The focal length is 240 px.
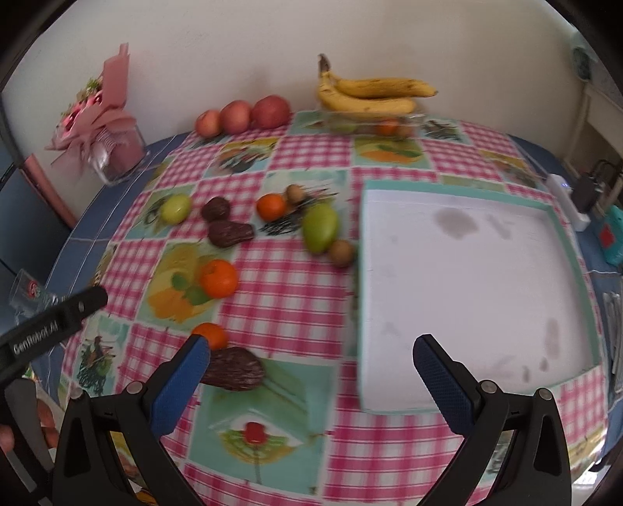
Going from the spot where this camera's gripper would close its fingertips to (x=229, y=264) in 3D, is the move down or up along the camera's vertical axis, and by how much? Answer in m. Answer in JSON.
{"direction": "up", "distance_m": 0.039}

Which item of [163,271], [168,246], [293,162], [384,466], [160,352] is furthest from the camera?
[293,162]

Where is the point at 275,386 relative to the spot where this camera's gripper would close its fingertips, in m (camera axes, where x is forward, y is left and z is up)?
(0.049, 0.030, -0.061)

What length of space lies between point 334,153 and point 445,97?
0.326 meters

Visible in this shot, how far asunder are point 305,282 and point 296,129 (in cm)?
33.5

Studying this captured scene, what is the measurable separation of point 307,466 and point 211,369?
0.108 m

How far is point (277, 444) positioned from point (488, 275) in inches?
9.93

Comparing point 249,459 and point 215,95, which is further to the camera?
point 215,95

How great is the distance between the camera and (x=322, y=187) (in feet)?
0.971

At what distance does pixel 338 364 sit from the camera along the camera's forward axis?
182 millimetres

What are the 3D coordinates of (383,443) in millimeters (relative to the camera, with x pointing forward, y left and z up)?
(141, -56, -135)

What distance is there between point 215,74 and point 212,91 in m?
0.046

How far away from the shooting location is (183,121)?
493 millimetres

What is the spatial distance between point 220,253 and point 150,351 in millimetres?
140

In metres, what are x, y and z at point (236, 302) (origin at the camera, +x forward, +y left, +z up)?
(0.226, 0.073, -0.035)

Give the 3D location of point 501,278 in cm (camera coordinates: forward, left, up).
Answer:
(19.2, -20.1, -1.2)

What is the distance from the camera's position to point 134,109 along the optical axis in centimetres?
44.4

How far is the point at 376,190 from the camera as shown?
0.256m

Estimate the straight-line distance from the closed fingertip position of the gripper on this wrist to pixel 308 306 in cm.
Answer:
8.4

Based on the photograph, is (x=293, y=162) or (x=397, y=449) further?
(x=293, y=162)

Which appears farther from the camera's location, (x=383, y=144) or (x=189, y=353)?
(x=383, y=144)

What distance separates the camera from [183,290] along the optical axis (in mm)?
241

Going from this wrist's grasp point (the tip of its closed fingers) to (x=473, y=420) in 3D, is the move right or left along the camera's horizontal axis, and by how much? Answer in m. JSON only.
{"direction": "right", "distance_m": 0.050}

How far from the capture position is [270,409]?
0.549ft

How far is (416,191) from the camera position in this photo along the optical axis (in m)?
0.248

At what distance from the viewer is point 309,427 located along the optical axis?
0.513 feet

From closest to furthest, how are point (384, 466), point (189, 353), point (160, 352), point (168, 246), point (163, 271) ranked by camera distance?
1. point (189, 353)
2. point (384, 466)
3. point (160, 352)
4. point (163, 271)
5. point (168, 246)
